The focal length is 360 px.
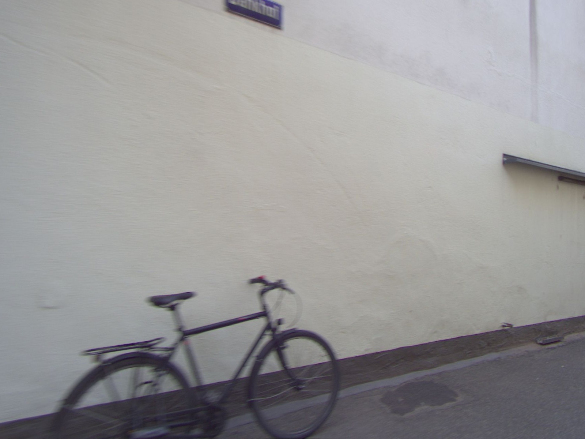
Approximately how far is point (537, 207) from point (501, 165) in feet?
3.22

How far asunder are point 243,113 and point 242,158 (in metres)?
0.33

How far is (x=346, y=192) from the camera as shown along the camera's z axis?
3.22 meters

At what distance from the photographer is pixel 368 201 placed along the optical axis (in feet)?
11.0

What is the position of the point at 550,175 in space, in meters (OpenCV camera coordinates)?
(3.66, -0.60, 5.09)

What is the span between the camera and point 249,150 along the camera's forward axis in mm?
2754

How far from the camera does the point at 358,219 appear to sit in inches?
131

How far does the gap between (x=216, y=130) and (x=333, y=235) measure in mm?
1303

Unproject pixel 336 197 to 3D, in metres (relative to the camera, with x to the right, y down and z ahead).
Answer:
(0.39, -0.18, 3.19)

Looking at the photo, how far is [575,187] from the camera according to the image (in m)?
5.45

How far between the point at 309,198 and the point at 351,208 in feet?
1.48

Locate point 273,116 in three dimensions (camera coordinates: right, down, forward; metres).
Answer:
(-0.15, -0.78, 2.87)

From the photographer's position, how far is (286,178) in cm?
294

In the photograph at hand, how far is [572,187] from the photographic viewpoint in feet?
17.7

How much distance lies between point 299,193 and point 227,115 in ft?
2.71

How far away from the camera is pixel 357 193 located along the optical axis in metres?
3.29

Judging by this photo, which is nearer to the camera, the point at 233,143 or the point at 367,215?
the point at 233,143

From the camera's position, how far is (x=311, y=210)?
3.07m

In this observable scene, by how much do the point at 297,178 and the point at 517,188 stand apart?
332 cm
